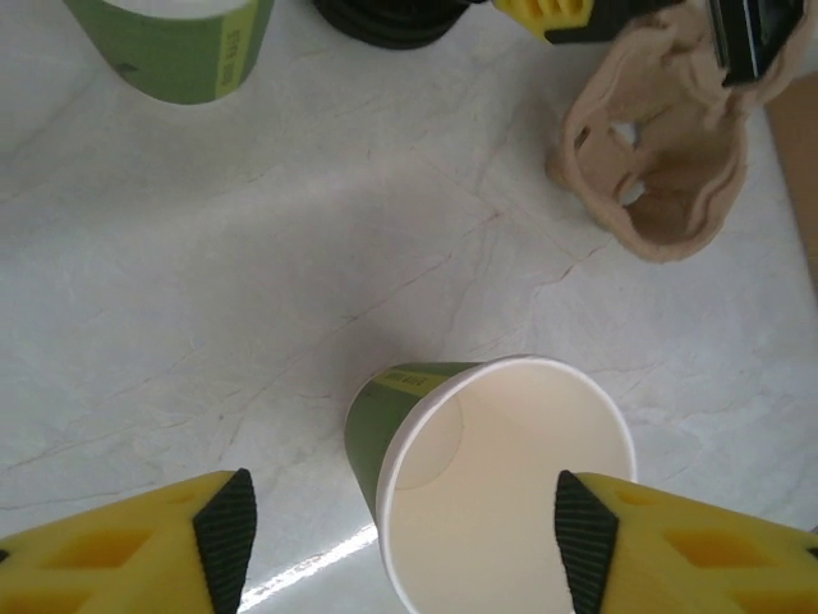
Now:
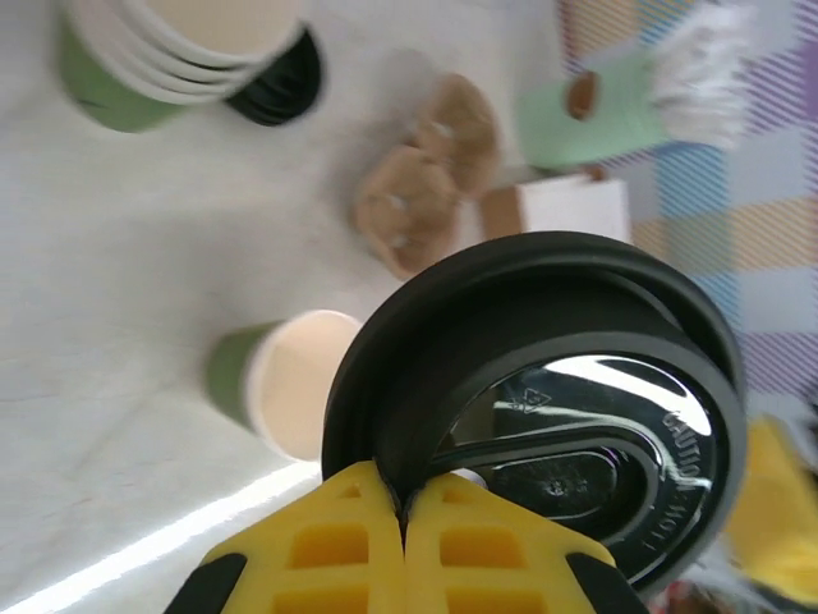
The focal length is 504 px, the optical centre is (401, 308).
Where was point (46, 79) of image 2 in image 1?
[92, 53]
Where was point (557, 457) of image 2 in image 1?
moved
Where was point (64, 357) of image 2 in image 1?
[161, 433]
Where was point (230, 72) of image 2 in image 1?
out of view
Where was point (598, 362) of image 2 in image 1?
out of view
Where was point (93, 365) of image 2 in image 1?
[200, 439]
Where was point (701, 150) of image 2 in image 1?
out of view
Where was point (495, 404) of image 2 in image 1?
moved
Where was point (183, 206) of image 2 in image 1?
[296, 197]
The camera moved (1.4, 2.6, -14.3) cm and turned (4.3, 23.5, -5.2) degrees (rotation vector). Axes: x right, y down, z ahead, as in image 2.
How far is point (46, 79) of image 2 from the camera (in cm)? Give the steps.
In image 1: (92, 53)
Lens distortion: small
Corrected for the turn = (92, 53) rotated by (-4.3, -23.5, 5.2) degrees = (-247, -51)
Shift in x = -247 - 46 = -293 px
Pixels from centre = -247 - 401 = -648 px
Depth = (focal length * move right - pixels from centre * move ahead) / shift = (504 * 1.4 - (-648) * (-14.3)) / (-293) = (705.6 - 9266.4) / (-293) = -8560.8 / (-293) = 29.2 cm
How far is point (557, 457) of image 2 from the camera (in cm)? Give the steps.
In image 1: it moved, so can't triangulate
Depth ~ 9.5 cm
